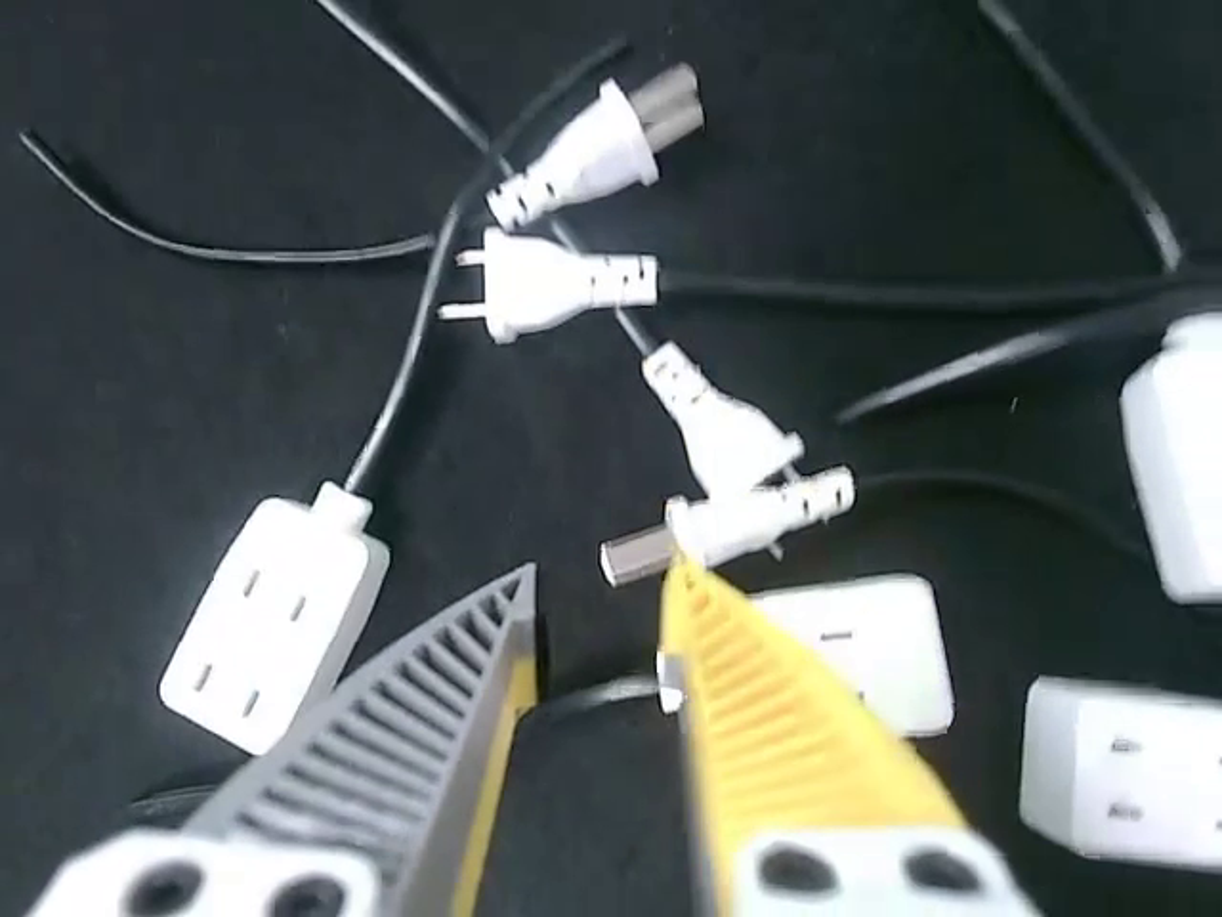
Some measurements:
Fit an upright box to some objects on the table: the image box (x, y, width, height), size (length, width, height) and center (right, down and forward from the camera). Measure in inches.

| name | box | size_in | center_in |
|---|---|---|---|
| white electrical plug | [487, 65, 216, 166] | [2.0, 0.8, 0.7] | [-0.1, -2.7, 7.7] |

